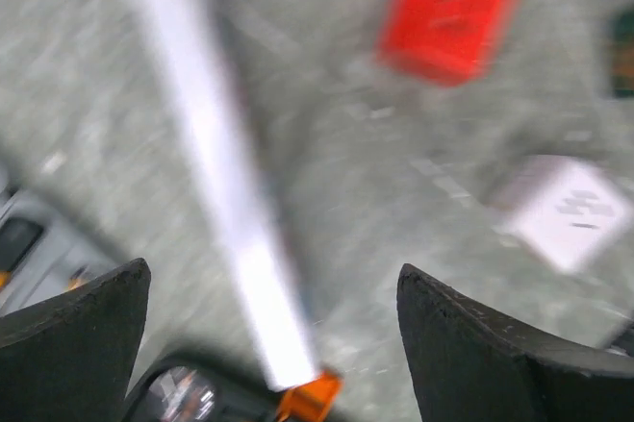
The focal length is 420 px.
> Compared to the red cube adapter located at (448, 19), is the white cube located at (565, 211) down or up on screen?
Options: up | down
down
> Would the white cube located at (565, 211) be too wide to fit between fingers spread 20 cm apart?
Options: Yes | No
No
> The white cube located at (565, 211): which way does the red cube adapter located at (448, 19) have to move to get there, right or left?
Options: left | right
right
